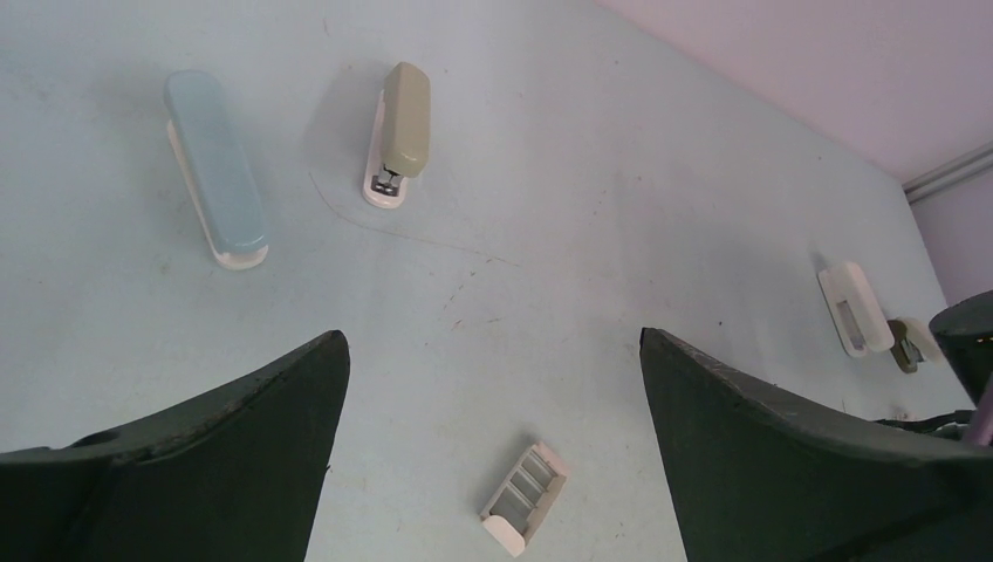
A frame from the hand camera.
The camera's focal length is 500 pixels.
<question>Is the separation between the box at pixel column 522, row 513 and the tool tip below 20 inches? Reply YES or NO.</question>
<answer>YES.</answer>
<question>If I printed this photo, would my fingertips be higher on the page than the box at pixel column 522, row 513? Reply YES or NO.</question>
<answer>YES.</answer>
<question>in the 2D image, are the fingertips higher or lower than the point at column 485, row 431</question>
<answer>Higher.</answer>
